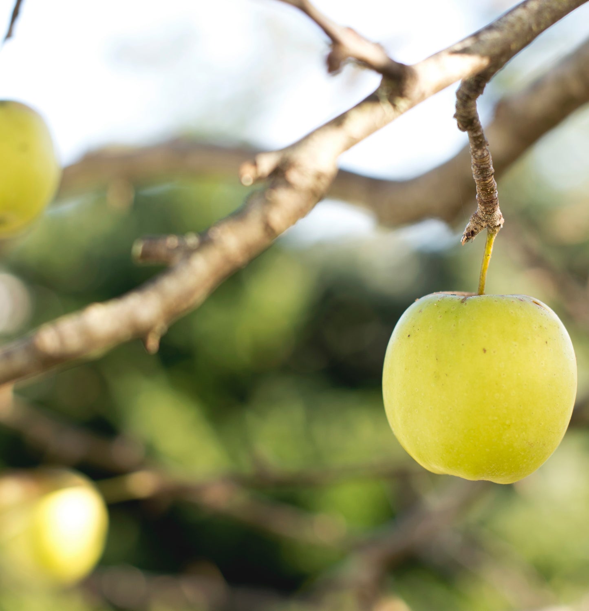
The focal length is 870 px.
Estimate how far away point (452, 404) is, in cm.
31.2
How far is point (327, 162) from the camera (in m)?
0.305
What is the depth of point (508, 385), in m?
0.310
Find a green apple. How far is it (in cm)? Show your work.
Pixel: (479, 384)
Edges: (386, 353), (569, 417)
Span in the image = √((569 − 386)² + (417 − 353)²) = 194 px
Real span ≈ 7.0 cm
Depth = focal length × real span / span in the image = 870 × 7.0 / 194 = 31.4 cm
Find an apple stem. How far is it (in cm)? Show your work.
Pixel: (486, 258)
Edges: (479, 294), (492, 229)
Span in the image = √((492 − 479)² + (294 − 229)²) = 66 px
Real span ≈ 2.4 cm
Depth = focal length × real span / span in the image = 870 × 2.4 / 66 = 31.6 cm
